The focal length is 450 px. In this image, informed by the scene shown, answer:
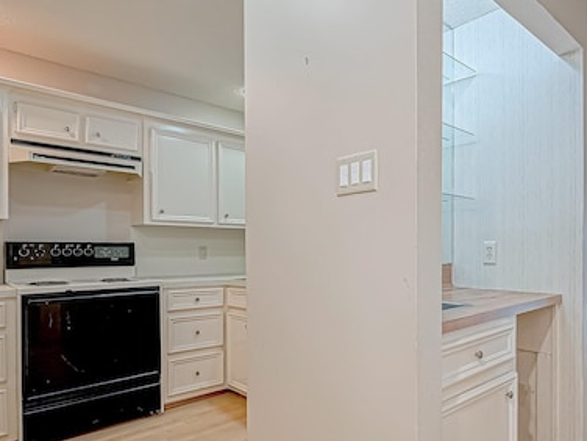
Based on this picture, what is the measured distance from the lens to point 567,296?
6.89ft

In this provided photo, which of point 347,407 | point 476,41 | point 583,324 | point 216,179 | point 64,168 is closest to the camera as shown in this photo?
point 347,407

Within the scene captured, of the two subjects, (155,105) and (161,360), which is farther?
(155,105)

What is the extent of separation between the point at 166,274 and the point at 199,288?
594 millimetres

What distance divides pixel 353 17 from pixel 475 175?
1.50 metres

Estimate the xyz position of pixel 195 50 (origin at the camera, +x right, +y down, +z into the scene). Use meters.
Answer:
(-0.64, -1.13, 3.12)

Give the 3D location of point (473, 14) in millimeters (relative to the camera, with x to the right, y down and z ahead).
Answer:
(1032, -1166, 2484)

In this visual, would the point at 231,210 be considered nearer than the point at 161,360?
No

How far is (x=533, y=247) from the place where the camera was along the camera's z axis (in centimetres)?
225

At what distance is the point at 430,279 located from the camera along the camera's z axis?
119cm

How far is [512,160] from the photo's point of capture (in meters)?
2.35

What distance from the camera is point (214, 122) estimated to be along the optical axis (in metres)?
4.24

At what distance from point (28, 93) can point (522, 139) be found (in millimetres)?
2968

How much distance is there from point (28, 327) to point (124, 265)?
0.91m

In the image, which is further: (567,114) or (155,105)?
(155,105)

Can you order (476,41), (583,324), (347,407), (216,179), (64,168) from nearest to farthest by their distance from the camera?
(347,407)
(583,324)
(476,41)
(64,168)
(216,179)

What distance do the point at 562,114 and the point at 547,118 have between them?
0.26ft

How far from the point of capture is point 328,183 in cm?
143

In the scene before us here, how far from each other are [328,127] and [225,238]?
2.99 metres

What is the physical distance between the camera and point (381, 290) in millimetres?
1246

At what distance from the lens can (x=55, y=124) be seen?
3103 mm

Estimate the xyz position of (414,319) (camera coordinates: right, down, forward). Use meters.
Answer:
(0.32, 0.26, 1.16)

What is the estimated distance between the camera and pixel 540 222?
2.22 meters
